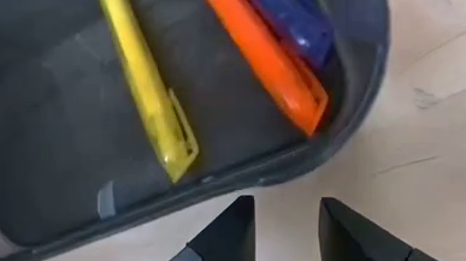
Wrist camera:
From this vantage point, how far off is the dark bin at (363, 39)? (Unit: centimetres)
13.7
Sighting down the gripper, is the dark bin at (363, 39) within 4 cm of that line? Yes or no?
no
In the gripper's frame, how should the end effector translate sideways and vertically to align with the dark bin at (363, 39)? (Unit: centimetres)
right 2.7, up 4.5
